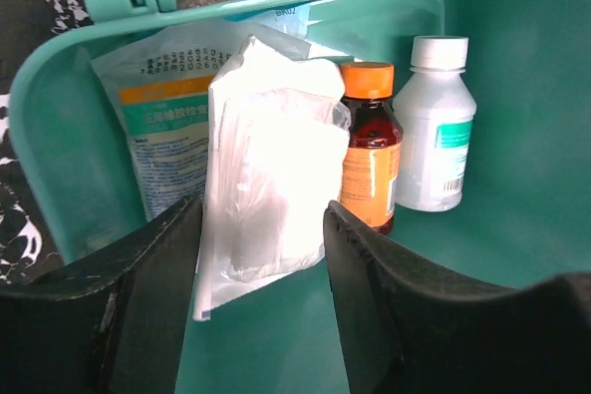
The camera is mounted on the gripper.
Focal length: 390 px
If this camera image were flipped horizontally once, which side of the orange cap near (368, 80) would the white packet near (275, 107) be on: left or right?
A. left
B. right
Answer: B.
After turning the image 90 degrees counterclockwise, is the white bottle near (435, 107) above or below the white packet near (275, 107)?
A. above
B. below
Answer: A.
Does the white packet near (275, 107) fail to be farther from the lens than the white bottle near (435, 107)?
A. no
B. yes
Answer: B.
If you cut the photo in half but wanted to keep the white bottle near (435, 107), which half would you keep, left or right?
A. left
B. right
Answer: B.
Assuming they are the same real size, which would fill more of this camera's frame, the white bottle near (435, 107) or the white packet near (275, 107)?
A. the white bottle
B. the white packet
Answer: B.
